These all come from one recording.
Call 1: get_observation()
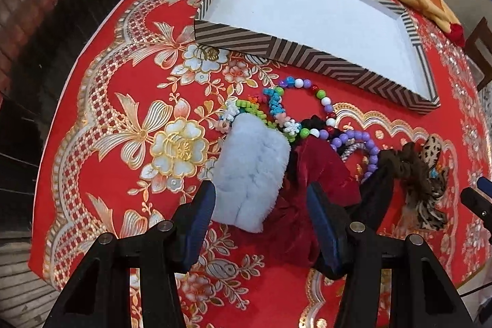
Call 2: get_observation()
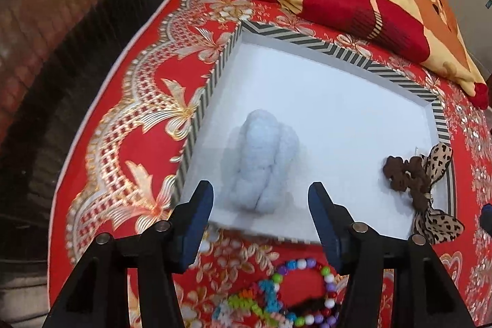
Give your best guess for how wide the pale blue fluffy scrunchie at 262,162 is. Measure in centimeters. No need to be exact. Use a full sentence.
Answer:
The estimated width of the pale blue fluffy scrunchie at 262,162 is 4 centimeters.
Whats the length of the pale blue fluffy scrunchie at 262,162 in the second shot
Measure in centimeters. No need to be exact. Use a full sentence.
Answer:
The estimated length of the pale blue fluffy scrunchie at 262,162 in the second shot is 8 centimeters.
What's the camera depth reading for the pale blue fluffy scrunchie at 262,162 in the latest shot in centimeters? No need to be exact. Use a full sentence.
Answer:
Judging by eye, the pale blue fluffy scrunchie at 262,162 in the latest shot is 16 centimeters from the camera.
